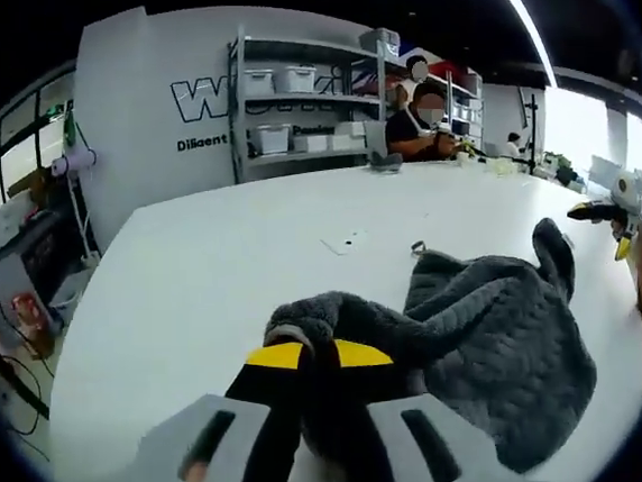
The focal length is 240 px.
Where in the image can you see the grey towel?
[502,333]

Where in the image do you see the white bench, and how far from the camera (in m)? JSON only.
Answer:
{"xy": [221, 263], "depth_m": 0.340}

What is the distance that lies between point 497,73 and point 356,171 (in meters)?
5.753

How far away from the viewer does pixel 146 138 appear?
165.1 cm

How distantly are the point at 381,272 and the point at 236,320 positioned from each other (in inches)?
7.57

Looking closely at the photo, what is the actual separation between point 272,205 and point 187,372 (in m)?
0.466

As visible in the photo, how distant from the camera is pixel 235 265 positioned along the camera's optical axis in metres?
0.333

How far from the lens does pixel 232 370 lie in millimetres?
178

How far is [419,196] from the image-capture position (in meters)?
0.623

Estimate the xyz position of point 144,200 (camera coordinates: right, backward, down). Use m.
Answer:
(-1.754, -1.838, -0.379)

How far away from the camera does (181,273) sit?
1.031 ft

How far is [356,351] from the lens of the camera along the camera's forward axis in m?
0.092

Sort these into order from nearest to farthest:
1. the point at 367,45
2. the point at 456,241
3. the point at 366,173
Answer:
the point at 456,241 → the point at 366,173 → the point at 367,45

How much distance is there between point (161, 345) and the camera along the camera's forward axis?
0.192 metres

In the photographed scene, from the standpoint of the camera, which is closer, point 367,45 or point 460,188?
point 460,188

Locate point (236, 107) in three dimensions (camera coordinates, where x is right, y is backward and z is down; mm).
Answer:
(-861, -1993, -1328)

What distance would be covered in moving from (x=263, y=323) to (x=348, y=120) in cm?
308.3

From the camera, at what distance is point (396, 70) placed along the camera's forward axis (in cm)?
237.0

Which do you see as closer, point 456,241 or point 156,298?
point 156,298
